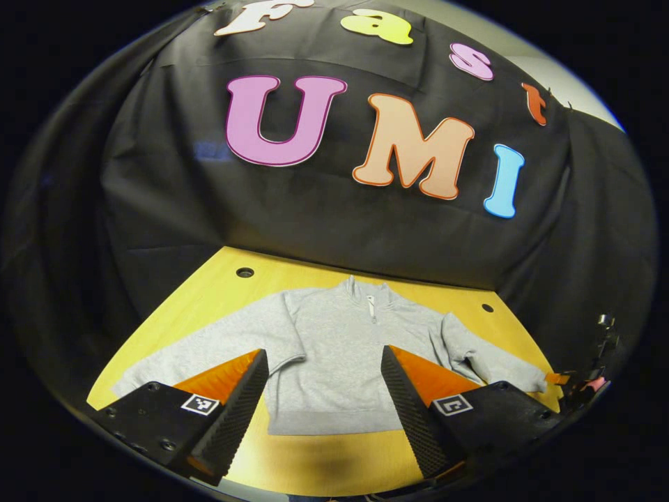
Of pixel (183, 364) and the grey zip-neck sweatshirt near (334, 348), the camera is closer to pixel (183, 364).
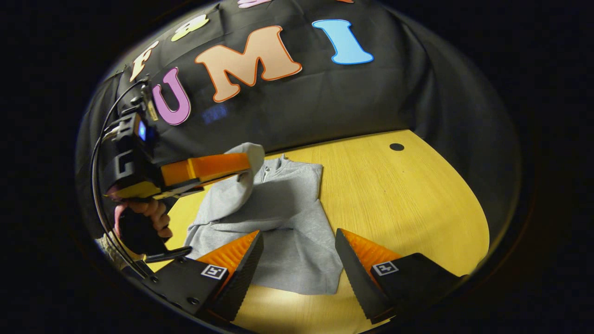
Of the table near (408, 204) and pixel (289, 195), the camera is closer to the table near (408, 204).
